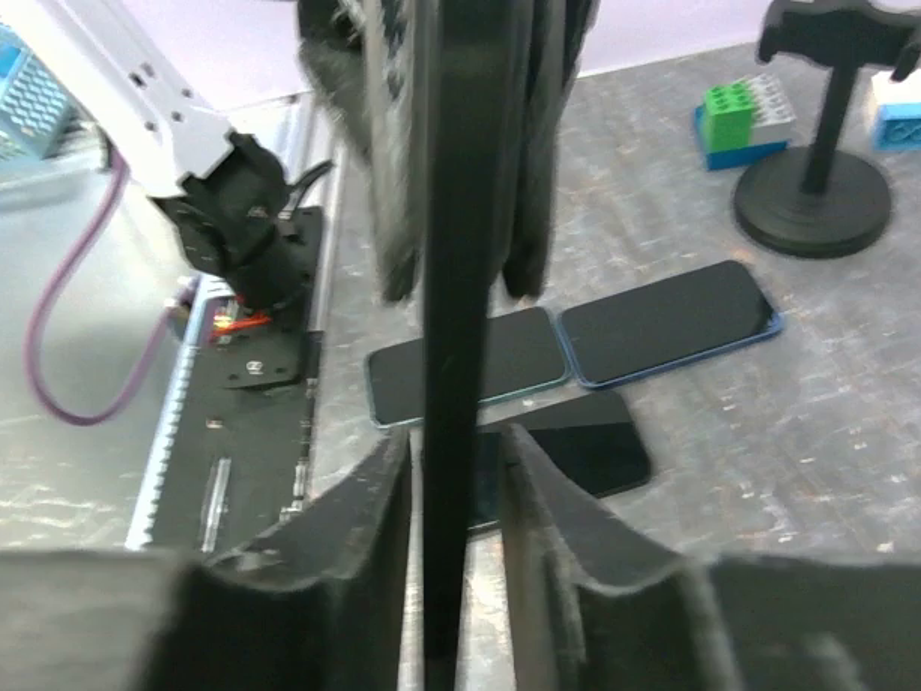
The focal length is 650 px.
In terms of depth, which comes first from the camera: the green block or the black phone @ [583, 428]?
black phone
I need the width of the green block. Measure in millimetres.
37
